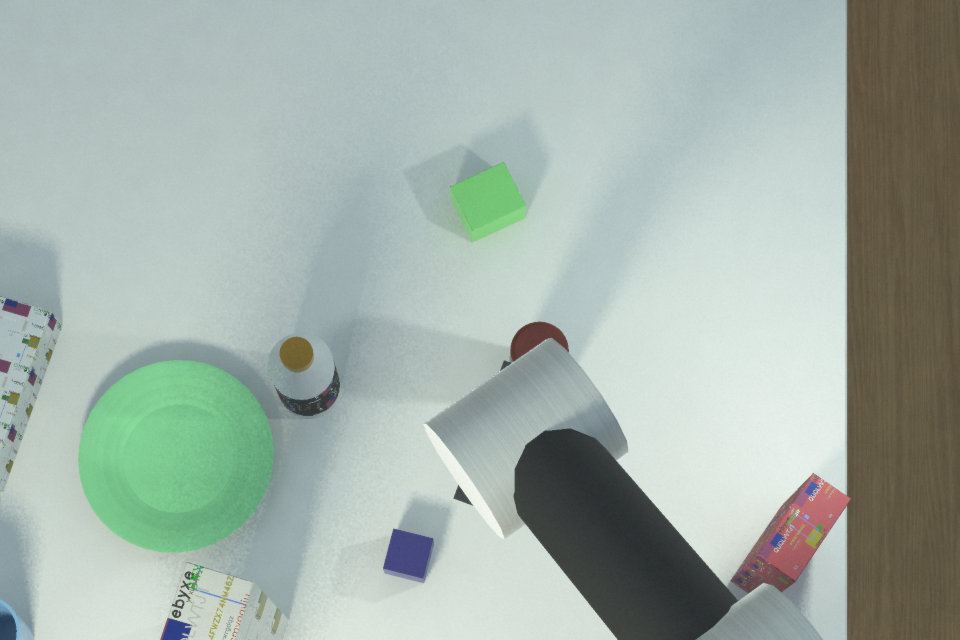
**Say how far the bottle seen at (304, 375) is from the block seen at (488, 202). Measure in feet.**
0.9 feet

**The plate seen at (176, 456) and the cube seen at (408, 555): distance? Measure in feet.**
0.8 feet

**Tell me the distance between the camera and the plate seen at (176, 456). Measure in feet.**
6.3 feet

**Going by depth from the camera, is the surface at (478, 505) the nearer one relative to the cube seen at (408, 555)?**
yes

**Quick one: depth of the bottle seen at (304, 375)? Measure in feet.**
5.9 feet

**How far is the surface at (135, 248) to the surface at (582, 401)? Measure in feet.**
2.1 feet

